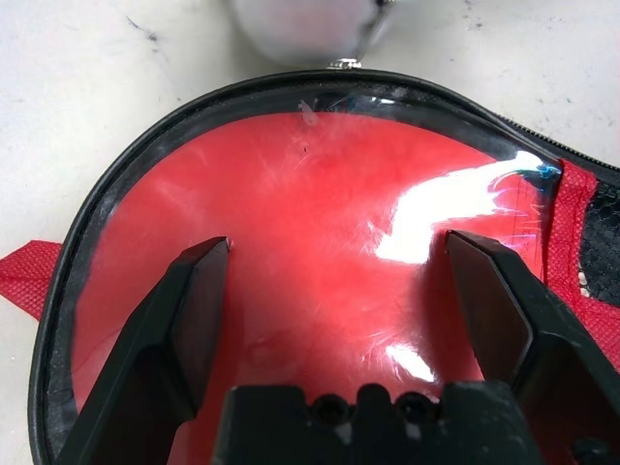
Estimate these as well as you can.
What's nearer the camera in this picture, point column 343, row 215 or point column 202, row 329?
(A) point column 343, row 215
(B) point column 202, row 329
B
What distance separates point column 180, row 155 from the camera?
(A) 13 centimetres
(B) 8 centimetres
A
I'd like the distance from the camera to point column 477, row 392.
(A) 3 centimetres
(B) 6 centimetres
B
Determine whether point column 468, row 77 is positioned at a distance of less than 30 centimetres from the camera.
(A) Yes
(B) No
A
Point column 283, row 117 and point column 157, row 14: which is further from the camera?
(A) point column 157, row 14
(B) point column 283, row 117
A
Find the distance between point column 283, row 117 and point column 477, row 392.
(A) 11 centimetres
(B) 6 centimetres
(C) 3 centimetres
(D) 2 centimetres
A
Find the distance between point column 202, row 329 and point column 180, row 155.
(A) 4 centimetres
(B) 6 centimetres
B
